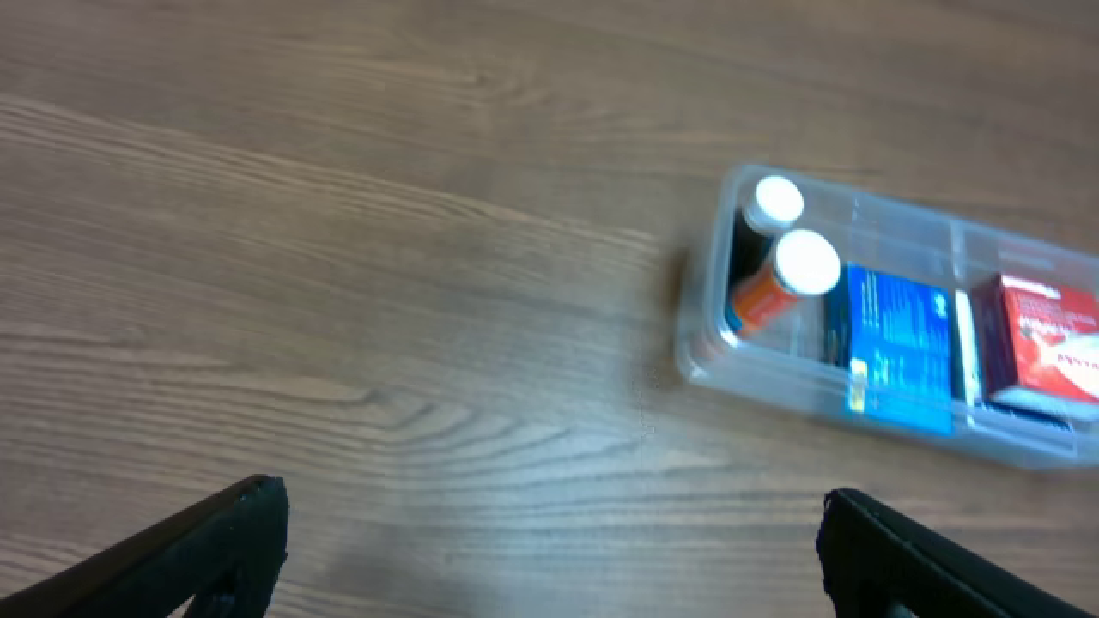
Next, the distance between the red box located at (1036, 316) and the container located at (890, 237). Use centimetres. 11.0 centimetres.
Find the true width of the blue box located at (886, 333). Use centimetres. 8.6 centimetres.
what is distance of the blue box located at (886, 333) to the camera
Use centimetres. 40.1 centimetres.
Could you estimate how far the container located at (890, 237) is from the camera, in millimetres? 389 millimetres.
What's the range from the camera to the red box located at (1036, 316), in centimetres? 37.8 centimetres.
